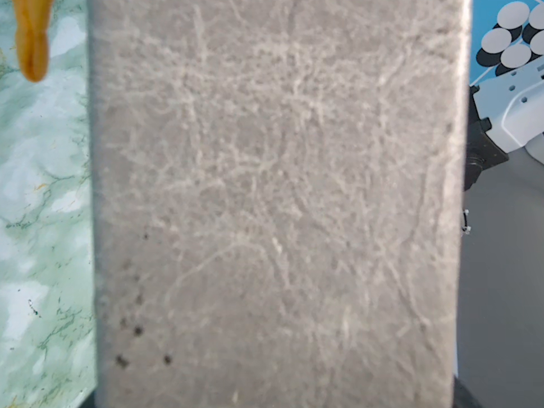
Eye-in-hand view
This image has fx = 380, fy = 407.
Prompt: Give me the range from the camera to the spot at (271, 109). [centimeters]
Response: Roughly 5.9 cm from the viewpoint.

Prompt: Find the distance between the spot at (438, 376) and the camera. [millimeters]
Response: 81 mm.

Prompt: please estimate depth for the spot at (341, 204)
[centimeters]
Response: Close to 6.3 cm.

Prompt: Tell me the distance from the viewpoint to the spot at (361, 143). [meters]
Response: Looks like 0.061 m.

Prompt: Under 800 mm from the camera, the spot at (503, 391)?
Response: Yes

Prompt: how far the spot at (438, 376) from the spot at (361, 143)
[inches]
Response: It's about 2.0 in.

